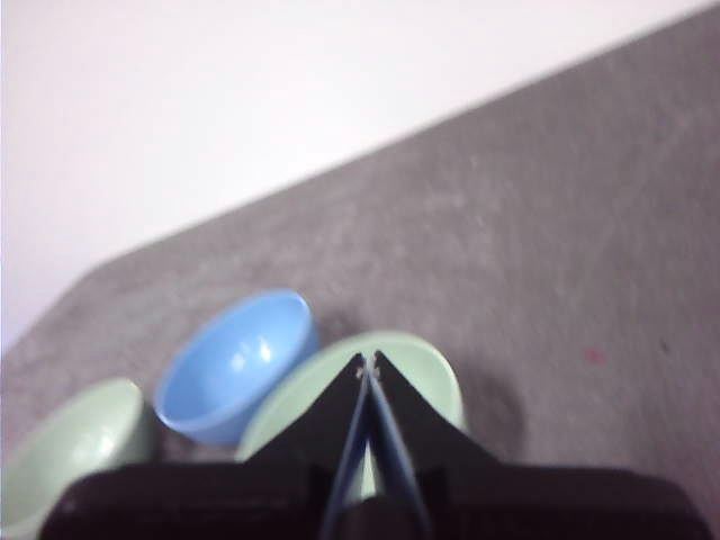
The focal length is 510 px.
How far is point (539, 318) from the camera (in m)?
0.348
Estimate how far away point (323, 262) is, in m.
0.577
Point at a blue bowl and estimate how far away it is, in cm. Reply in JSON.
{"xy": [237, 365], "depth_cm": 46.0}
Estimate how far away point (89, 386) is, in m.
0.607
